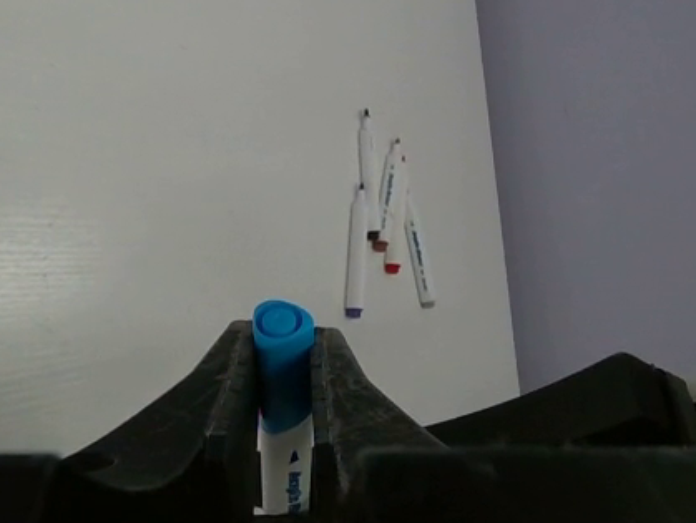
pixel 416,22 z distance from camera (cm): 65
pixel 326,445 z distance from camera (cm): 8
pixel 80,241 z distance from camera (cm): 33
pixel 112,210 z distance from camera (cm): 34
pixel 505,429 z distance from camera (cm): 17
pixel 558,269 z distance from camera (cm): 77
